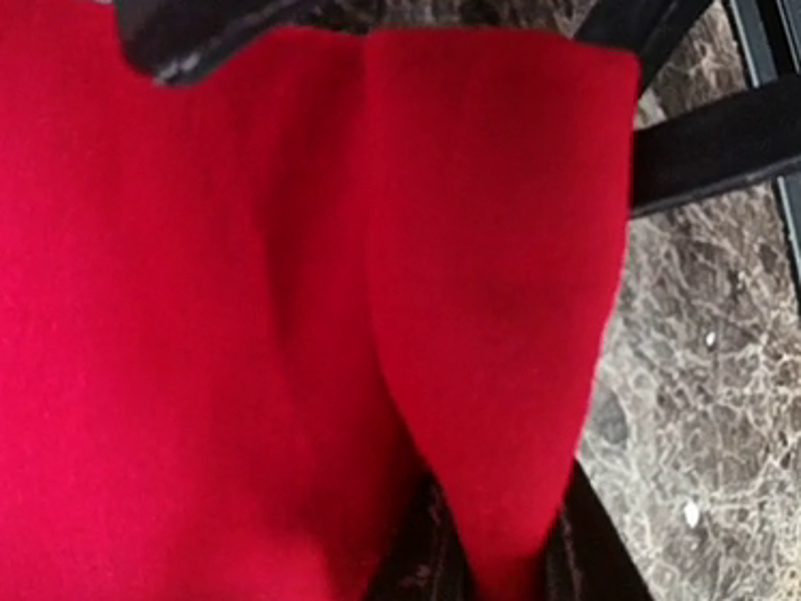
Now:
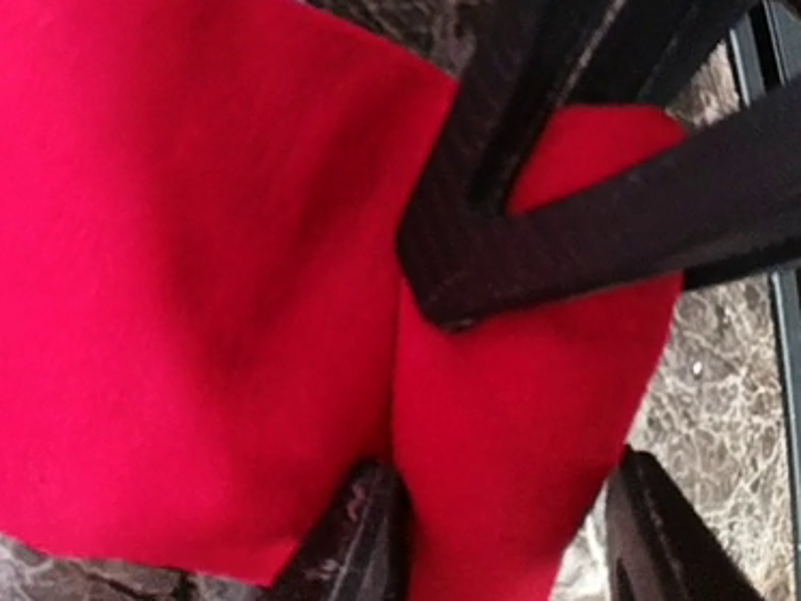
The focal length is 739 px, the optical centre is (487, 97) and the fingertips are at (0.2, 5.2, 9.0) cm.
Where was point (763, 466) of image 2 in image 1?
[793, 440]
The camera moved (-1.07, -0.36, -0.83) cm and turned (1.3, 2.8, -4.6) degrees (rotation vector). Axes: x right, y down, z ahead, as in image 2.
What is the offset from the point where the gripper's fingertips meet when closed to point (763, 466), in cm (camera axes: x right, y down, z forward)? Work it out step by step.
Same point in image 1: (793, 440)
Lens distortion: too large to triangulate
Estimated depth ≈ 14.5 cm
Right of the camera ≈ 6.3 cm
Down from the camera ≈ 8.4 cm
From the fingertips = (right, down, depth) − fingertips = (6.3, 8.4, 14.5) − (0.2, 5.2, 9.0) = (6.1, 3.2, 5.5) cm
Between the fingers? no
